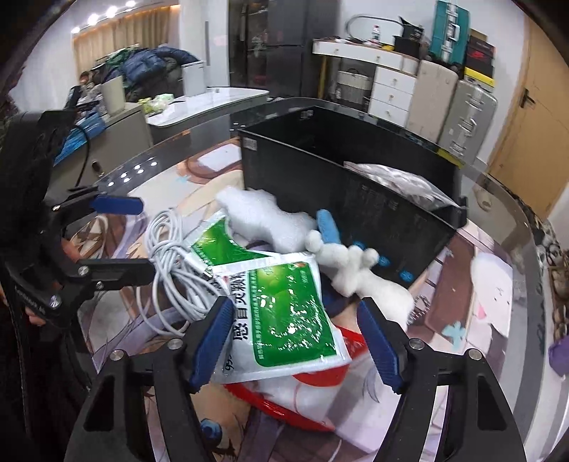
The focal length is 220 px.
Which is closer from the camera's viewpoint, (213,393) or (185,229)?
(213,393)

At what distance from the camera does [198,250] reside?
158 millimetres

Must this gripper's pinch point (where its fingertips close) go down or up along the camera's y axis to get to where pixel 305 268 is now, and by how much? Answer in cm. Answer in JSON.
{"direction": "up", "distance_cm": 2.3}

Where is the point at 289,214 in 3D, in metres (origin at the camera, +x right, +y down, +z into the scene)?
(-0.004, -0.024, 0.170)

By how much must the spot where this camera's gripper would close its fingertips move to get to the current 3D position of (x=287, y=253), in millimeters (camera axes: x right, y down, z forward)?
(-6, -31, 24)

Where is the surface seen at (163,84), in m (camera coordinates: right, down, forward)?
(-0.999, -1.224, 1.073)

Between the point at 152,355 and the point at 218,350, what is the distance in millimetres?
30

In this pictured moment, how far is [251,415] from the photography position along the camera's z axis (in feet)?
0.324

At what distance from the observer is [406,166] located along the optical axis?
19.8 cm

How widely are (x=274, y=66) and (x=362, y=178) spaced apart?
2.501m

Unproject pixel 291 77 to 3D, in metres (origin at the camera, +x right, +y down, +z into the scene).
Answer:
(-0.039, -1.722, 1.736)

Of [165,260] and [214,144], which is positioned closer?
[165,260]

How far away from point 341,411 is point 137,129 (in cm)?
81.0

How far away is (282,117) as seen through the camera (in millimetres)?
190

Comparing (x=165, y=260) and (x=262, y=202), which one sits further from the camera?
(x=262, y=202)

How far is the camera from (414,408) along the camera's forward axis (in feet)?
0.138

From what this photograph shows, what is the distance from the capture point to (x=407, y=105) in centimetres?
132.3

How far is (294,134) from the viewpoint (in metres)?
0.218

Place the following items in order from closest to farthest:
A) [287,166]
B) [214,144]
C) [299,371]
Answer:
[299,371] → [287,166] → [214,144]

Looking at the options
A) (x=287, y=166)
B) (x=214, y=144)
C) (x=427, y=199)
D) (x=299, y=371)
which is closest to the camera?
(x=299, y=371)

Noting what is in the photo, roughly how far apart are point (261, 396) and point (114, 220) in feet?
0.782

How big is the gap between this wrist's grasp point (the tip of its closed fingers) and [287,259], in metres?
0.031

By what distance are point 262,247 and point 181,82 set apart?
1.829 metres

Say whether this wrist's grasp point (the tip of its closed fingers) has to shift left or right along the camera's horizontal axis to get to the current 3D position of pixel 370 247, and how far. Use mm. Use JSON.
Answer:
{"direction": "right", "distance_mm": 53}

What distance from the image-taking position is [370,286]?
13.6 centimetres

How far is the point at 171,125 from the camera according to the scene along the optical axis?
639 millimetres

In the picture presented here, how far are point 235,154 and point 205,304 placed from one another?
0.223m
